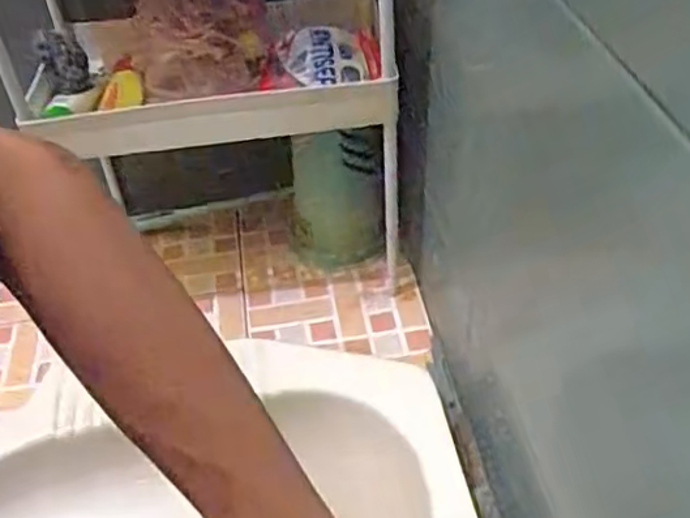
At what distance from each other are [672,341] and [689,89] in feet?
0.764

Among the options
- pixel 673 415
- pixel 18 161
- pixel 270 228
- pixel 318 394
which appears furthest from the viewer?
pixel 270 228

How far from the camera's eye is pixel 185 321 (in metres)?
0.343

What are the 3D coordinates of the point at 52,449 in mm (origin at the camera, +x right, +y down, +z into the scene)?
(-276, 180, 702)

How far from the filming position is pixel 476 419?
735 mm

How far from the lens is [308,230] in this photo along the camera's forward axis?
911 mm

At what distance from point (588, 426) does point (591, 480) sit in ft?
0.166

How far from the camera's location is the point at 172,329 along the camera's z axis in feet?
1.111

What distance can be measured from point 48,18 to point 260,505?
667 mm

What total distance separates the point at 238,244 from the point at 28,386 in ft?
0.970

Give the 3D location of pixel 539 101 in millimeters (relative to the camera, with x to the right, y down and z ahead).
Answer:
(178, -146, 714)

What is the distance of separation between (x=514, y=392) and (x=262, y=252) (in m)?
0.348

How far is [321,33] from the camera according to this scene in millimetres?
768

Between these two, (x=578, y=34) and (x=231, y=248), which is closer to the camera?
(x=578, y=34)

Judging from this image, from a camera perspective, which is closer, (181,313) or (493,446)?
(181,313)

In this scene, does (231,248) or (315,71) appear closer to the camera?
(315,71)

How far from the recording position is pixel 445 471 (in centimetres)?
71.1

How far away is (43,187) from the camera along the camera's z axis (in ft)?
1.032

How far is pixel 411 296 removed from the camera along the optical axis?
2.858 ft

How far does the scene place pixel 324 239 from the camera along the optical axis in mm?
913

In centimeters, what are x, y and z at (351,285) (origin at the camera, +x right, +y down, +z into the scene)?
(0.7, 3.0, 88.3)

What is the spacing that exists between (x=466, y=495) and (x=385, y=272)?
0.274m

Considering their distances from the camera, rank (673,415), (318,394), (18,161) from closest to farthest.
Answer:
(18,161) → (673,415) → (318,394)
